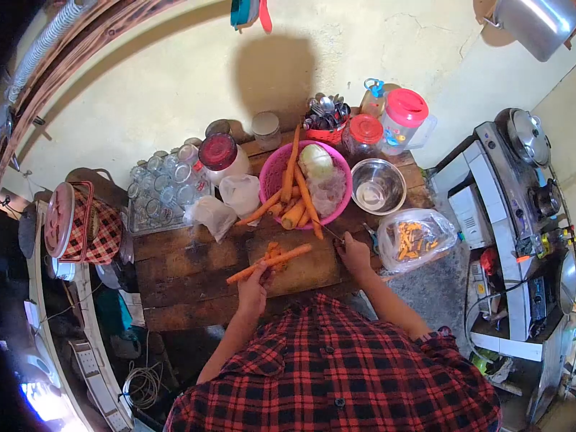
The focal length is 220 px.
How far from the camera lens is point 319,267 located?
61.2 centimetres

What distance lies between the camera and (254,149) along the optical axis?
777 mm

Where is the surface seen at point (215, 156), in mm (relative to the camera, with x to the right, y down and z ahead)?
(-186, -146, 525)

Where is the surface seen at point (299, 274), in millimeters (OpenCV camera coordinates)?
(31, 165, 612)

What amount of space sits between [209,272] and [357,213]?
0.506m

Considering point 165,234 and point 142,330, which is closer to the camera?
point 165,234

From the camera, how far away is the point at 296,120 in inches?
27.54

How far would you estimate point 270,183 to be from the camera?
663 millimetres

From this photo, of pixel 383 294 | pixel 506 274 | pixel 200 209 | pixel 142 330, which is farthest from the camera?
pixel 142 330

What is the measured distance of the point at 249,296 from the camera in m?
0.442

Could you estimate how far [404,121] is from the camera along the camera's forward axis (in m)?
0.526

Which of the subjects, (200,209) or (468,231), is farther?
(468,231)

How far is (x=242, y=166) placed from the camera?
2.010 feet

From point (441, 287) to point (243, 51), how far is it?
1772 millimetres

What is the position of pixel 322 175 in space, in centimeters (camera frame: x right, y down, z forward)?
(9.6, -11.2, 60.7)

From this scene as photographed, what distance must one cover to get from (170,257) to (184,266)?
0.068m

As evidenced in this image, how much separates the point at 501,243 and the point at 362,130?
1.125m

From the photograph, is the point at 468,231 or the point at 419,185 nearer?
the point at 419,185

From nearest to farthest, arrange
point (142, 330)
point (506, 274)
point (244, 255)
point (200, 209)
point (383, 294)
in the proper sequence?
1. point (383, 294)
2. point (200, 209)
3. point (244, 255)
4. point (506, 274)
5. point (142, 330)

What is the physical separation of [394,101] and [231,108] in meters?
0.470

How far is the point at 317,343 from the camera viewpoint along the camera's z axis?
0.251m

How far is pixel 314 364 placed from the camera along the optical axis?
21.3 centimetres

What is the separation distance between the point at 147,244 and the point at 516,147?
1.848m
